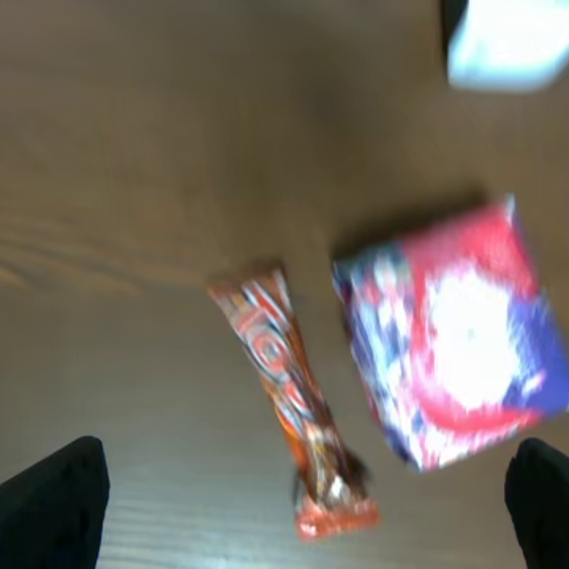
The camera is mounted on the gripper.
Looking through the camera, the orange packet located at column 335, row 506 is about 0.310m away.
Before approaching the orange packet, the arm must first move 0.018m right and 0.184m down.
